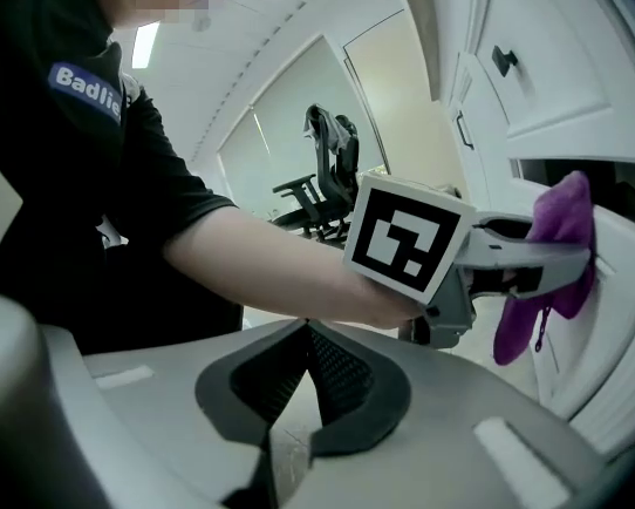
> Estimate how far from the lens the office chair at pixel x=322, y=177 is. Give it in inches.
About 43.3 inches.
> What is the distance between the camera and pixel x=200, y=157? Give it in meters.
About 3.702 meters.
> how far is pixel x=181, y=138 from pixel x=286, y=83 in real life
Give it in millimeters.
About 2712 millimeters.
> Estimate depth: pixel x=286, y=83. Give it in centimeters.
About 188.1 centimeters.
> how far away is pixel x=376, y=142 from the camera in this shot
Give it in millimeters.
About 1658 millimeters.
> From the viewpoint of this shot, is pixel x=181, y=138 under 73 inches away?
Nope.
